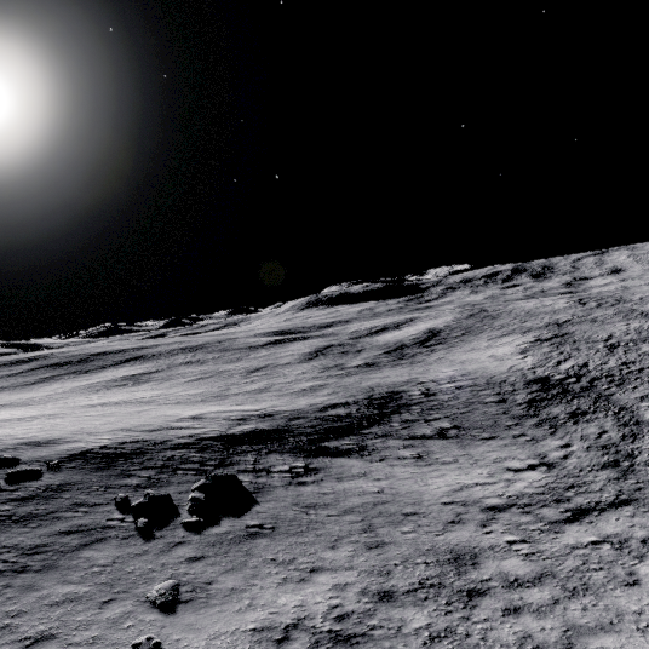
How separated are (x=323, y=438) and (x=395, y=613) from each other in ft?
48.1

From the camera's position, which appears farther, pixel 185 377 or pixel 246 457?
pixel 185 377

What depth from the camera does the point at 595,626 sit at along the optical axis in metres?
8.37

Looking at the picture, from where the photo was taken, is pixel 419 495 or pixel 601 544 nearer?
pixel 601 544

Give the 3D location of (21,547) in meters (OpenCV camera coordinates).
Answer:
(-8.25, 6.15, 11.28)

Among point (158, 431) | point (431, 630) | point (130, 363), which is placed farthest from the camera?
point (130, 363)

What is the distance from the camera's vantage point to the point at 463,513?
1429cm

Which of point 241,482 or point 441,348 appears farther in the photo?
point 441,348

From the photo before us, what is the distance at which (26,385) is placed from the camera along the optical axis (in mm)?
67329

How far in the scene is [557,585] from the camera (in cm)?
992

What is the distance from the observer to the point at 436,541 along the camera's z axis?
1240 cm

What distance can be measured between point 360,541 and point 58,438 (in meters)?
17.7

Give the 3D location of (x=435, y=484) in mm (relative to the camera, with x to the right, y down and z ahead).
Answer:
(5000, 7208, 17045)

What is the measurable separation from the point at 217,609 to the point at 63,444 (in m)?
15.5

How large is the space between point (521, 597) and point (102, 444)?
19.9m

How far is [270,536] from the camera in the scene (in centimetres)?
1260

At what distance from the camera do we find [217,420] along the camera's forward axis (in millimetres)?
27578

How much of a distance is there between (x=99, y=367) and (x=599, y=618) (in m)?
86.3

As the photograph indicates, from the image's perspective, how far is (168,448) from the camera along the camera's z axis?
20905 mm

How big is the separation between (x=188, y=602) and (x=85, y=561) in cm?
350

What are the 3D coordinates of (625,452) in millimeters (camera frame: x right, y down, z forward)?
(15465, 6611, 18895)

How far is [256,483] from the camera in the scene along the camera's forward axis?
1688 cm

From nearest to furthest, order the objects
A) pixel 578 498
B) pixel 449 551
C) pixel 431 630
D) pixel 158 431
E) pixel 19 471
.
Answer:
pixel 431 630 → pixel 449 551 → pixel 578 498 → pixel 19 471 → pixel 158 431
